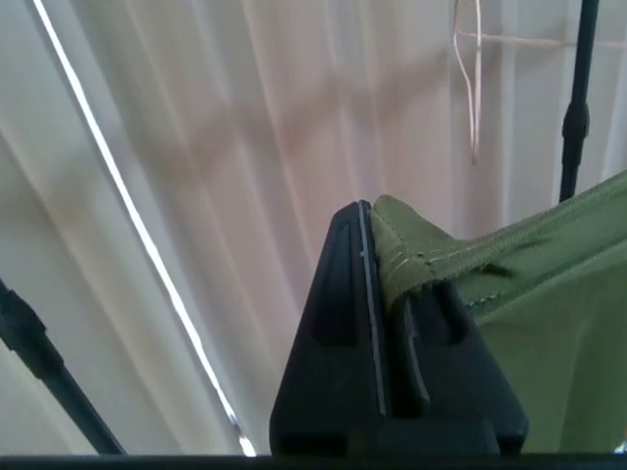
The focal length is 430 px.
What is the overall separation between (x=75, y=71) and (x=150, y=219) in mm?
240

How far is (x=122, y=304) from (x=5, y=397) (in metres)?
0.255

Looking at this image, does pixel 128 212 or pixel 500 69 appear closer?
pixel 128 212

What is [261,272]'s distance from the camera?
0.844 meters

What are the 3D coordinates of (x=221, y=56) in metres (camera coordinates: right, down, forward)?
(-0.139, -0.270, 0.648)

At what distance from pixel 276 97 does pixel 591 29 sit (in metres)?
0.462

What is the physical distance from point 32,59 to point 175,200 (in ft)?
0.879

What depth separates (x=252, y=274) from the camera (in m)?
0.844

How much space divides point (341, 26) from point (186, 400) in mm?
786

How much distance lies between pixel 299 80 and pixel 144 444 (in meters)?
0.804

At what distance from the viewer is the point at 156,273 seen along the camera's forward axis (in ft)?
2.495

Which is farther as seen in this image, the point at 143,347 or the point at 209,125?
the point at 143,347

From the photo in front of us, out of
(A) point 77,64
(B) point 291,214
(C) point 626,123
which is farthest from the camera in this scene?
(C) point 626,123

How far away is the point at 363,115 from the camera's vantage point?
783 millimetres

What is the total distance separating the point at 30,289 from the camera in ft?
2.286

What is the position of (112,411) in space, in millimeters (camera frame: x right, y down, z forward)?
(-394, 348, 851)

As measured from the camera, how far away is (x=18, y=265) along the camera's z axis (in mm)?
676

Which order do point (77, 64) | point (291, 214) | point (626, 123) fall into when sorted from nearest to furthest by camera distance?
point (77, 64) → point (291, 214) → point (626, 123)

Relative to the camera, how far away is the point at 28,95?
594 millimetres

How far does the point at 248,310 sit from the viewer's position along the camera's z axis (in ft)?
2.885

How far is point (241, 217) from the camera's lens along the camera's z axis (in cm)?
77.9

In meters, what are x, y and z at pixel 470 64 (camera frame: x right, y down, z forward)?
(0.310, -0.338, 0.819)

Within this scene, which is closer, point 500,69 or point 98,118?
point 98,118
